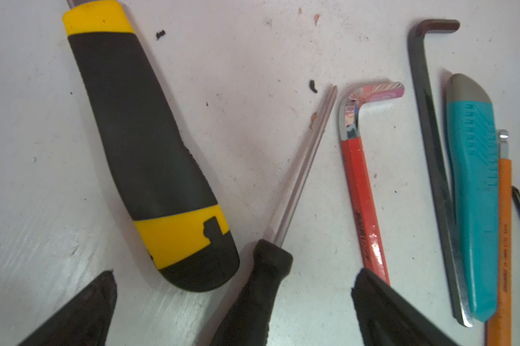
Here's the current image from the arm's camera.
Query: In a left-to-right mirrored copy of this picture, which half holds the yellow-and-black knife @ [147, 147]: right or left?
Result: right
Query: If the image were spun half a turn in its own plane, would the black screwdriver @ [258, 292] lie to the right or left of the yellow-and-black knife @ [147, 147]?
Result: left
